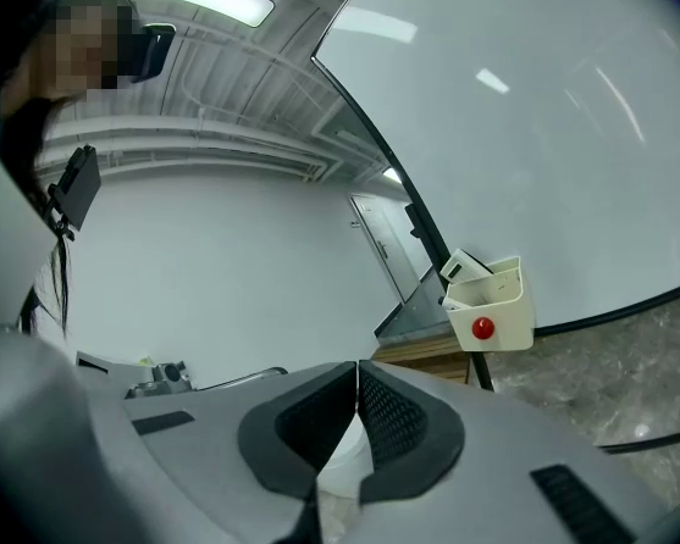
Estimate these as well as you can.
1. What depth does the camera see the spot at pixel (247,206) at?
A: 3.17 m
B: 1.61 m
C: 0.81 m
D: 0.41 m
B
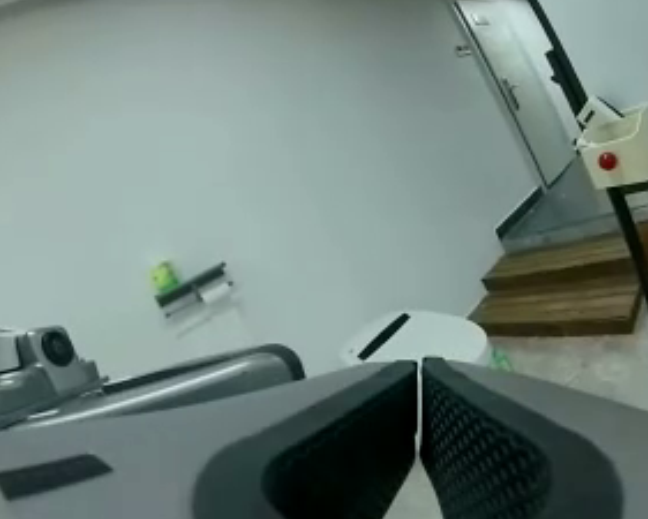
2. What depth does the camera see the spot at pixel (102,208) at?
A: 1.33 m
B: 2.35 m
A
